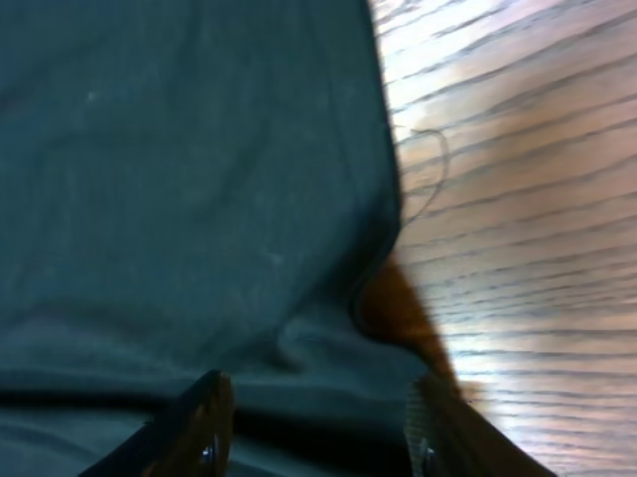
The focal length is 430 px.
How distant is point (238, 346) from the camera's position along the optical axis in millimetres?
208

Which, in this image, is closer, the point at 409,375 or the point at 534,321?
the point at 534,321

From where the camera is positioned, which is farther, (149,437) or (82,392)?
(82,392)

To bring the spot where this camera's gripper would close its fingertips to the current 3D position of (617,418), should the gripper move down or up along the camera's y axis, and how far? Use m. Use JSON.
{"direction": "down", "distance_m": 0.033}

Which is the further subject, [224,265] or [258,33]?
[224,265]

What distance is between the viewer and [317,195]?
0.17 metres

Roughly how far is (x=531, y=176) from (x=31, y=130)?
226 mm

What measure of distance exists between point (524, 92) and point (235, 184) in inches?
4.46

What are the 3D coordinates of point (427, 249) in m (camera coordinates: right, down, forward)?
(0.042, 0.004, 0.164)

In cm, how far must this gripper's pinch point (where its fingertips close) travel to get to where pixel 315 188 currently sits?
9.3

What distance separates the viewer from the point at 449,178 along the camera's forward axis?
0.15m

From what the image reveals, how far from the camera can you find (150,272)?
0.703 ft

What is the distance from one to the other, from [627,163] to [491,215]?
0.140ft

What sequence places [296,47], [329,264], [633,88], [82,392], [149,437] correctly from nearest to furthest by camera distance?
[149,437], [633,88], [296,47], [329,264], [82,392]

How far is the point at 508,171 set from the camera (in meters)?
0.15

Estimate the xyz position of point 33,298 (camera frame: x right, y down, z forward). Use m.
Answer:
(-0.165, 0.035, 0.248)

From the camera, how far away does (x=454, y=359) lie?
0.573 ft

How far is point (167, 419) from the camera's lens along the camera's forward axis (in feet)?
0.23

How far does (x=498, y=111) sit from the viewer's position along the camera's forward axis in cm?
14.1

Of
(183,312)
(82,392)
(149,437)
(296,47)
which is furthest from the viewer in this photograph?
(82,392)

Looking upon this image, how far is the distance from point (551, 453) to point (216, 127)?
190 mm

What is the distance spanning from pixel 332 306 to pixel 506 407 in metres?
0.08

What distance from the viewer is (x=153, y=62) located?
0.18 meters

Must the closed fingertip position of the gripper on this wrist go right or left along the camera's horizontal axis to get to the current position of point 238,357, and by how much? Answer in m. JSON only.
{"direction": "left", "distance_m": 0.039}

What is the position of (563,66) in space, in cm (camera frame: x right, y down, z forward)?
(7.5, -5.3, 13.1)

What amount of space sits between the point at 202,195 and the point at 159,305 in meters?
0.07

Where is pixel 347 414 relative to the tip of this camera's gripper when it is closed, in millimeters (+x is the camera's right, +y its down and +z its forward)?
(14, 48, 107)
